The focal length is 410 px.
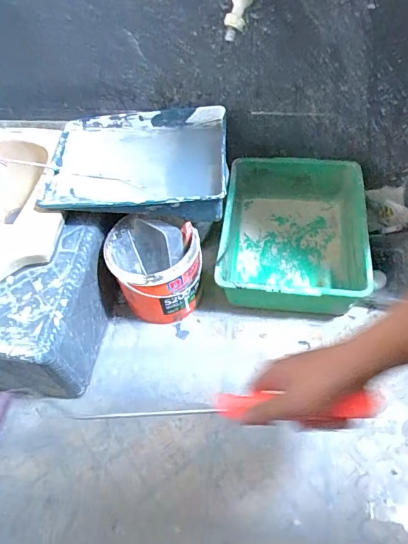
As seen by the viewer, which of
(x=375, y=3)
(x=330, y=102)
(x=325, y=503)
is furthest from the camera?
(x=330, y=102)

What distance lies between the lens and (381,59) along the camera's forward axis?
0.822 meters

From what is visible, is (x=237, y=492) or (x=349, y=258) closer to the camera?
(x=237, y=492)

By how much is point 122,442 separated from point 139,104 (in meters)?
0.738

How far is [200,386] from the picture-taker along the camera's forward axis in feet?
2.697

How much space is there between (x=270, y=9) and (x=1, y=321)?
74.9cm

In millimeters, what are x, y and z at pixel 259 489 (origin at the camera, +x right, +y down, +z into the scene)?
(94, 368, 689)

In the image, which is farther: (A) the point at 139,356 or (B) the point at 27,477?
(A) the point at 139,356

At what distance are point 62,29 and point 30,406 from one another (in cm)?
78.0

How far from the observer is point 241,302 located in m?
0.889

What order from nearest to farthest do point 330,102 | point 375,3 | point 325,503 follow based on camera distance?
point 325,503, point 375,3, point 330,102

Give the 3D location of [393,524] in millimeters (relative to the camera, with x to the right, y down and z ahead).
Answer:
(303, 404, 650)

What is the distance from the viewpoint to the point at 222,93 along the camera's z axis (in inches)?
35.96

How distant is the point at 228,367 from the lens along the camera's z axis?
2.761ft

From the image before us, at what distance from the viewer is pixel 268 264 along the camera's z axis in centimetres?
96.9

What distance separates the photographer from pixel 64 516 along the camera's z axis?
27.30 inches

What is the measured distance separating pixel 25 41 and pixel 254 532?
1.069 metres

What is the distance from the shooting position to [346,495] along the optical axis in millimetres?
679

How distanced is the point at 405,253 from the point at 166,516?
2.313 feet

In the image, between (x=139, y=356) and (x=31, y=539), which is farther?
(x=139, y=356)

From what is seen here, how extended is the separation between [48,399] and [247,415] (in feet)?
1.788

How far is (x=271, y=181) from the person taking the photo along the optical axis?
1.045 meters

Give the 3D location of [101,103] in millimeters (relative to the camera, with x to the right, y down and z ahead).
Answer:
(-245, -403, 974)
